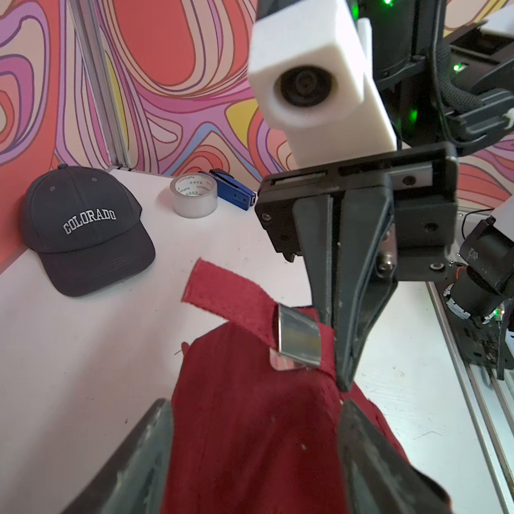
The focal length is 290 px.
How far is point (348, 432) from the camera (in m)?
0.08
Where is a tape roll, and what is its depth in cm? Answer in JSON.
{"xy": [192, 188], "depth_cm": 62.7}
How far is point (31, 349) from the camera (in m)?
0.38
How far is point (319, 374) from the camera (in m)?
0.10
